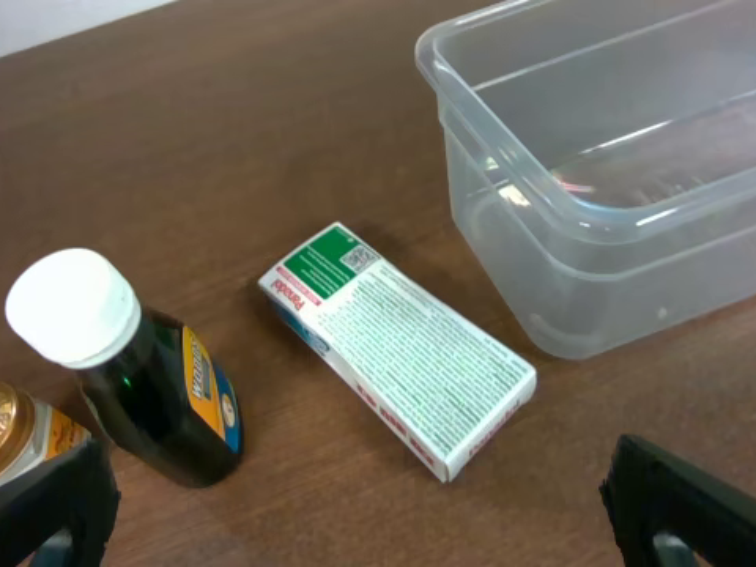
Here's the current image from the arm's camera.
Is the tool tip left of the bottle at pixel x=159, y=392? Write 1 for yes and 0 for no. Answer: 0
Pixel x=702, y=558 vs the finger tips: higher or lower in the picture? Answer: In the picture, pixel x=702, y=558 appears lower than the finger tips.
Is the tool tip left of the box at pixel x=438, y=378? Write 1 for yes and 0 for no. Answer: 1
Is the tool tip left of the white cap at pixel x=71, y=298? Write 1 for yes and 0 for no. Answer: 0
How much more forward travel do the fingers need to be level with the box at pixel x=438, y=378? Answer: About 9.1 centimetres, forward only.
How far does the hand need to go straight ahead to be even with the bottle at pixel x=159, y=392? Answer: About 6.1 centimetres.
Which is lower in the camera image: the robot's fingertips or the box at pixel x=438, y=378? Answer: In the camera image, the robot's fingertips appear lower than the box at pixel x=438, y=378.
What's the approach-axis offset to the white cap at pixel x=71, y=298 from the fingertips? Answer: 5.1 centimetres more.
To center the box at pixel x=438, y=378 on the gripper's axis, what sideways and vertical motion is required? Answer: In the gripper frame, pointing the fingers straight at the box at pixel x=438, y=378 calls for a shift of 2.8 centimetres to the right and 4.8 centimetres down.
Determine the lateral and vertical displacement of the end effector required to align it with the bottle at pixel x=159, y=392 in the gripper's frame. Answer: You'd move 6.6 centimetres to the left and 3.1 centimetres down.
